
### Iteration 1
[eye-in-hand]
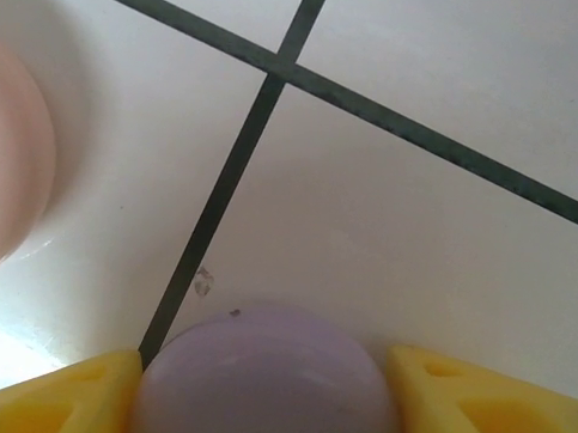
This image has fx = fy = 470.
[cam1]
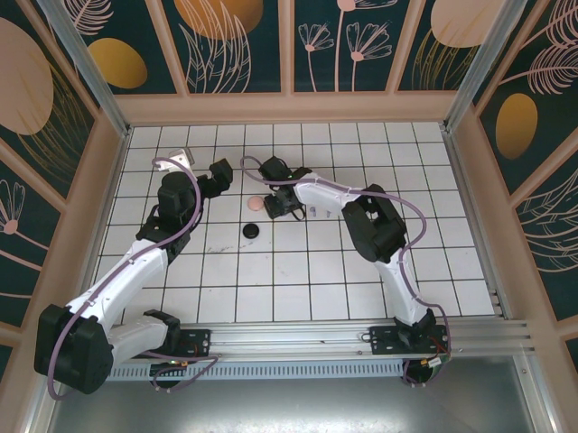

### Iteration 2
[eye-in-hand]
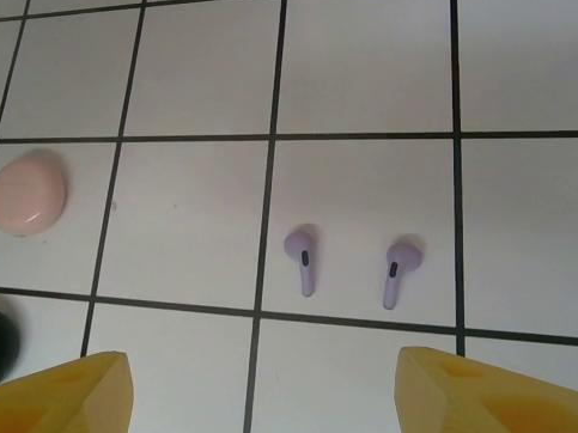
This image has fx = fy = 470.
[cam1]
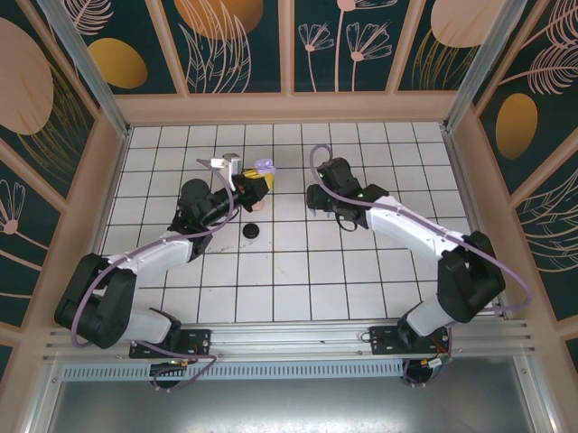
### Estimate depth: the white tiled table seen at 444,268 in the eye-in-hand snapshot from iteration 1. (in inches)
3.7 inches

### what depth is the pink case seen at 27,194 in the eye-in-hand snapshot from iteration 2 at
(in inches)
10.8 inches

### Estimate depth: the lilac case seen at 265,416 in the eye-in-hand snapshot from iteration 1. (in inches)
3.0 inches

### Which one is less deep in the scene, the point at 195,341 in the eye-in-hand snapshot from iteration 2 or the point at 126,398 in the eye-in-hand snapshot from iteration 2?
the point at 126,398 in the eye-in-hand snapshot from iteration 2

